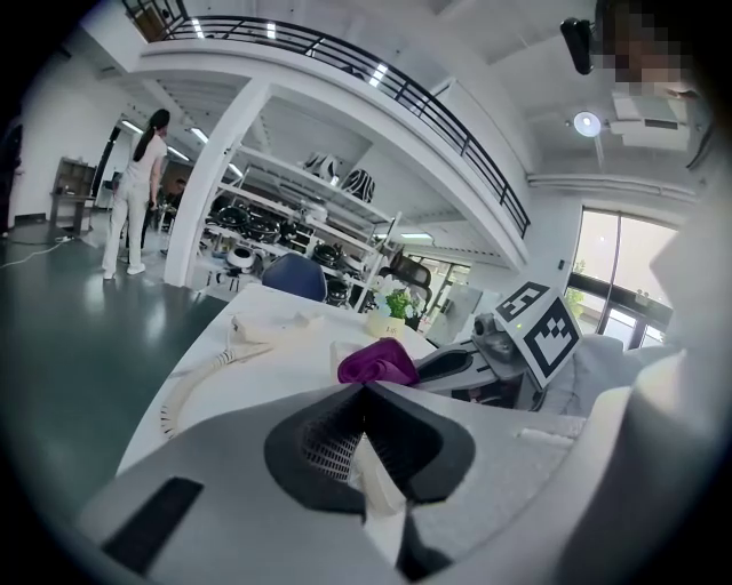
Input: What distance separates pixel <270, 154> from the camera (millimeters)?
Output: Estimated at 2990 millimeters.
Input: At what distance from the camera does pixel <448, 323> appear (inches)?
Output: I'd say 149.7 inches.
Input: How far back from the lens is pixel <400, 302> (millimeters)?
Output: Around 493 millimeters.
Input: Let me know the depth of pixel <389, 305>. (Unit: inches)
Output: Roughly 19.7 inches.
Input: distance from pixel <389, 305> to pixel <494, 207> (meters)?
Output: Best guess: 2.863 meters.
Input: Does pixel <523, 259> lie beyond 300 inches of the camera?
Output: No
